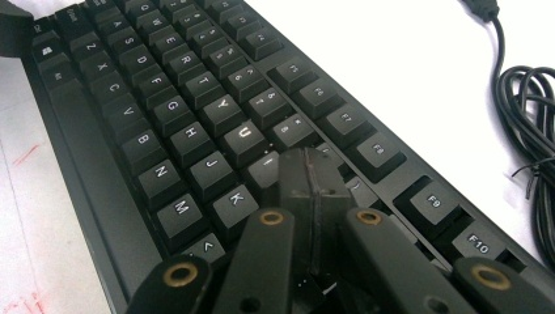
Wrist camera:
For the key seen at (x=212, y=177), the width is 16mm.
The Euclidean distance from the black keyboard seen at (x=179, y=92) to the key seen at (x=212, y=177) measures 54mm.
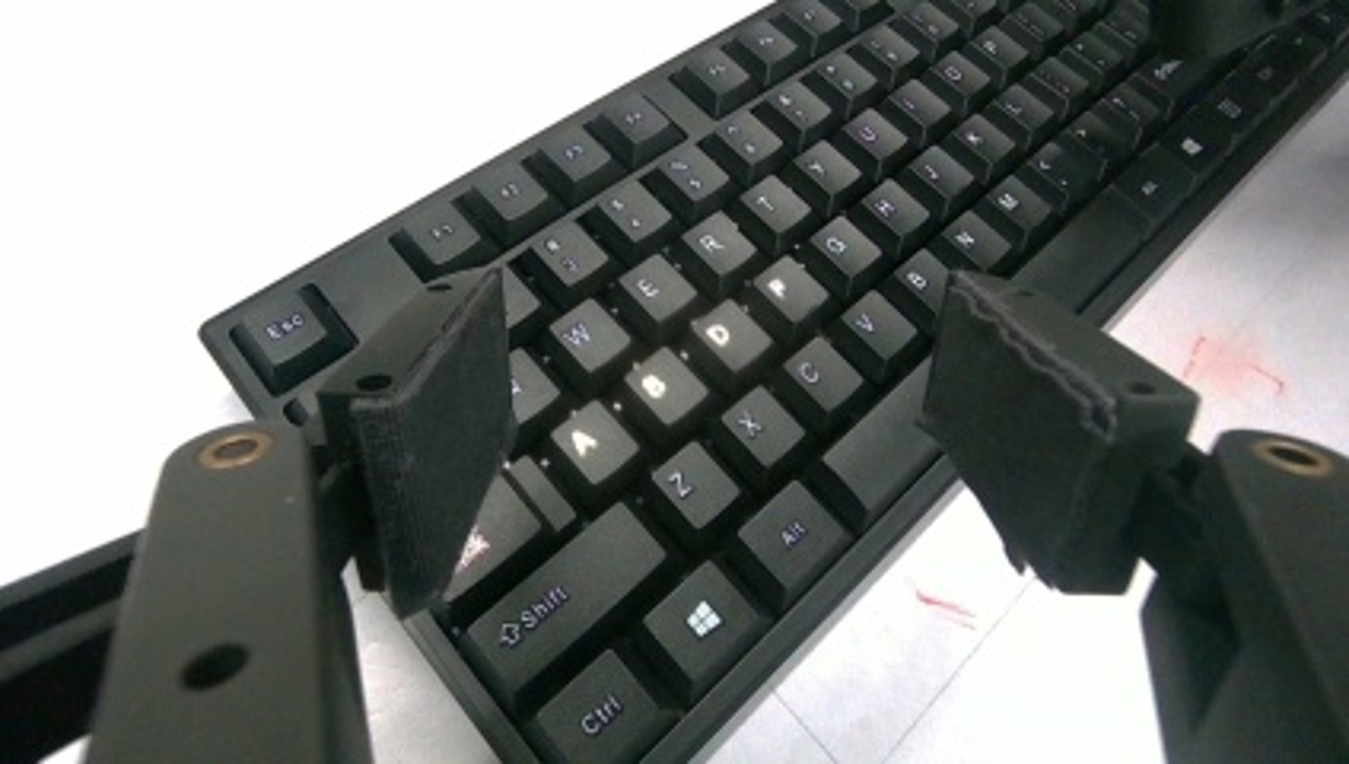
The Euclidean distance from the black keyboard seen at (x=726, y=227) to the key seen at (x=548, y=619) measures 93mm.
